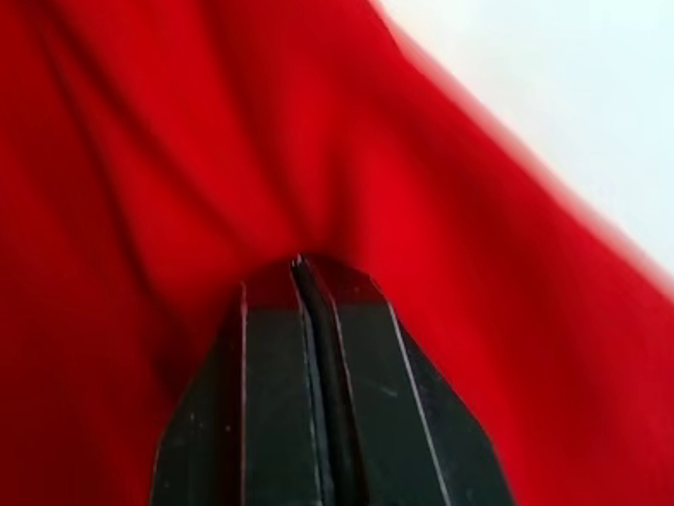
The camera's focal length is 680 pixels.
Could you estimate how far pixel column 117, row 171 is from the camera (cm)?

~8.8 cm.

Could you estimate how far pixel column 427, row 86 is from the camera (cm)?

~9.9 cm.

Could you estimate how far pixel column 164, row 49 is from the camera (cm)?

~8.9 cm.

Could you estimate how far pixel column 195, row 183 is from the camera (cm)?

~9.0 cm.

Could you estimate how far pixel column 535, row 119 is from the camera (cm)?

~10.5 cm.

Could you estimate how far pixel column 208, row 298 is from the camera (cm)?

~9.2 cm.

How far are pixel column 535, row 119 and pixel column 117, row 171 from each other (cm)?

~6.3 cm.

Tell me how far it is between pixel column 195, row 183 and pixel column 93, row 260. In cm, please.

~1.7 cm.

